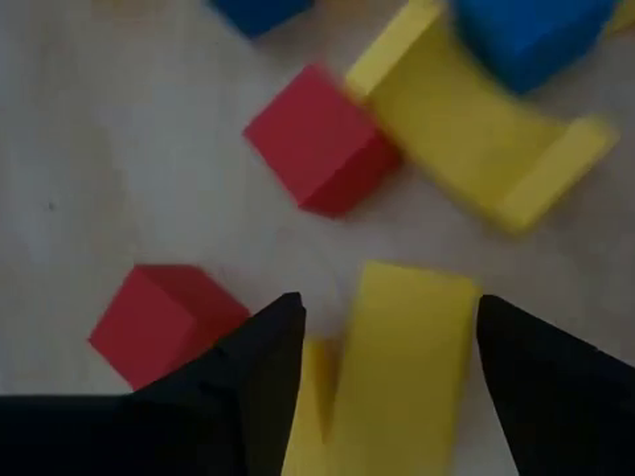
Report the depth value at the yellow block seen at (398,357). (Unit: mm) Number only.
99
How far is point (615,451) away from point (498,196), in mm? Number only.
62
Compute the depth of point (249,396) in camera coordinates. (Unit: mm) Number only.
64
Is point (615,451) farther from the camera than point (498,196)? (Y/N)
N.
Say the depth of point (389,138). (Unit: mm) Number only.
114
I need the actual distance from the yellow block seen at (398,357) to point (544,72), not the on-screen one. (Unit: mm) Number only.
88
Looking at this photo, is point (323,65) or point (293,120) farther from where the picture was taken?
point (323,65)
How far does the camera sit from point (544,72), in mm? Number only.
115
